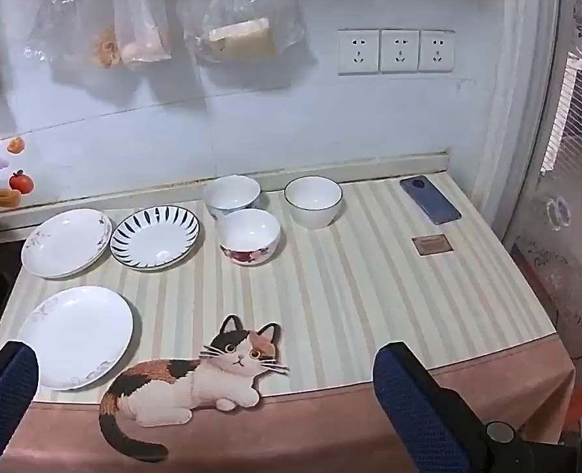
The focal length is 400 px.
Estimate the distance between the camera and the point at column 410, row 86. Use a full sentence.

In camera coordinates, the point at column 410, row 86 has a depth of 780 mm.

Answer this for the image: the point at column 218, row 382 closer to the camera than the point at column 452, row 289?

Yes

Quick one: depth of the point at column 71, row 236? Use a full sentence.

In this image, the depth of the point at column 71, row 236 is roughly 774 mm.

